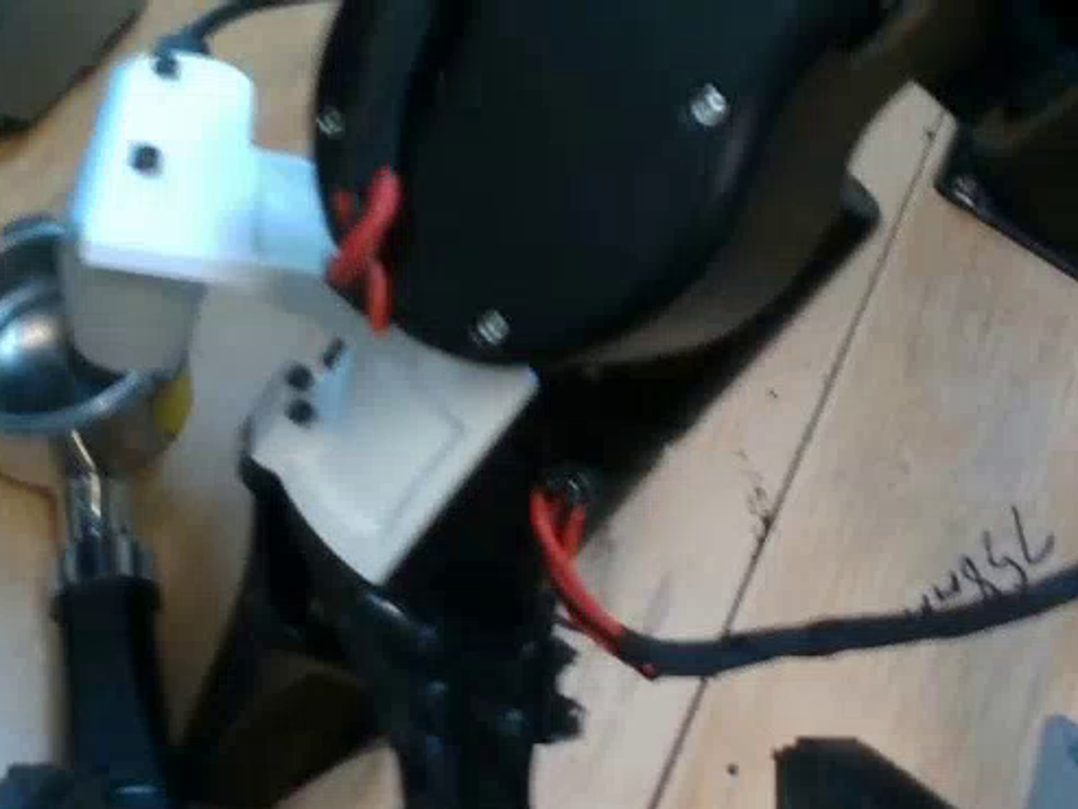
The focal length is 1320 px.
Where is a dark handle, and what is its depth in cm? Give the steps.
Location: (119, 744)
Edges: (67, 737), (165, 724)
Size in the image = sqrt((165 - 67)^2 + (737 - 724)^2) = 99 px
True size: about 2.1 cm
Distance = focal length * true size / size in the image = 1320 * 2.1 / 99 = 28.0 cm
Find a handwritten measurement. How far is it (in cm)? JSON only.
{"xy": [998, 569], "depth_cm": 41.7}
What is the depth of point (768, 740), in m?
0.37
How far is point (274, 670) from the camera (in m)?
0.27
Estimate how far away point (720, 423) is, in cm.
41.2
